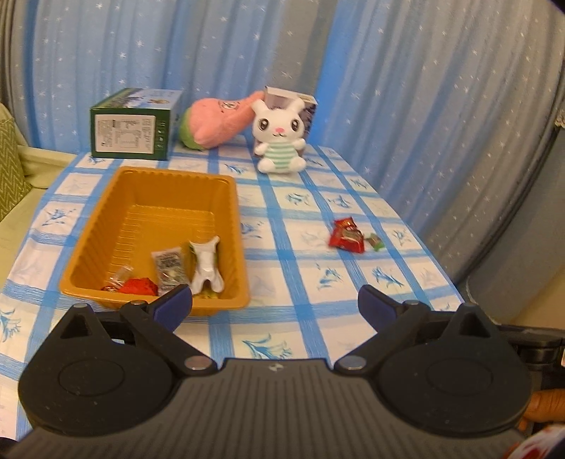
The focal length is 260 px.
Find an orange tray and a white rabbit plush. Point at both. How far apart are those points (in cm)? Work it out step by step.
Orange tray: pixel (148, 211), depth ≈ 42.7 cm
White rabbit plush: pixel (279, 128), depth ≈ 58.4 cm
Offset across the image ≈ 30.7 cm
Depth offset = 58.4 - 42.7 = 15.7 cm
Distance = √(offset across the image² + depth offset²) = √(30.7² + 15.7²) = 34.5 cm
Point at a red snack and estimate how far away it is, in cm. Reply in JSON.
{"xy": [144, 286], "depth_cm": 27.1}
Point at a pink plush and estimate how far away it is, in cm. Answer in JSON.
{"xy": [214, 120], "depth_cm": 60.6}
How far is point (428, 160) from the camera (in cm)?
94.5
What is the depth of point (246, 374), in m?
0.06
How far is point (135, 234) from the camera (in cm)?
37.9
